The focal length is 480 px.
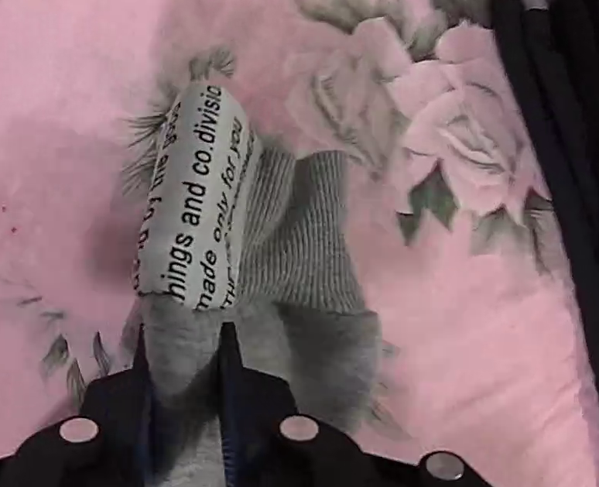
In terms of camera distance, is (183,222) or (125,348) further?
(125,348)

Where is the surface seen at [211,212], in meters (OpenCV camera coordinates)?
(-0.022, -0.008, 0.116)

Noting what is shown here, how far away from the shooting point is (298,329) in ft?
0.515

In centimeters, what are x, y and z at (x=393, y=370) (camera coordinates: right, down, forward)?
(4.1, 5.3, 19.5)

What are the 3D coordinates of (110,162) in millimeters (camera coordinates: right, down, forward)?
(-73, -32, 173)

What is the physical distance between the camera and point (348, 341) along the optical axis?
0.159m

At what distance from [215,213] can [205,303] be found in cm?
2.3

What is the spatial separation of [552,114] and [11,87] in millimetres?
259

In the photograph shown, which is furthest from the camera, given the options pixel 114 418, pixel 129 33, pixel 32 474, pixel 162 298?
pixel 129 33

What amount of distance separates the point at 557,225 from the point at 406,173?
97 mm

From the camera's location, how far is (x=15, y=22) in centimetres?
16.4

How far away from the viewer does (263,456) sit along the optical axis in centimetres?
7.6

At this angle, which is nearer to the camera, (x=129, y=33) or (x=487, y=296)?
(x=129, y=33)

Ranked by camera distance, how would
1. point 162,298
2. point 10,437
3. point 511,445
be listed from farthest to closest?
point 511,445 > point 10,437 > point 162,298

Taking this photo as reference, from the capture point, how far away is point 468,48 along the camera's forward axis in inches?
8.85

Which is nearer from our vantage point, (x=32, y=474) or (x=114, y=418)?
(x=32, y=474)

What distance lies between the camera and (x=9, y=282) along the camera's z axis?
0.159 meters

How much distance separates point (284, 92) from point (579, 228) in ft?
0.549

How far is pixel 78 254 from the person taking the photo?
167 mm

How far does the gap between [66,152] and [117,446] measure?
0.134 m

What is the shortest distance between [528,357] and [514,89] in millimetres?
135

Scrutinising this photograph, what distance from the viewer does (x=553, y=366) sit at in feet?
0.712

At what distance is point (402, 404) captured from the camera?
0.194 metres
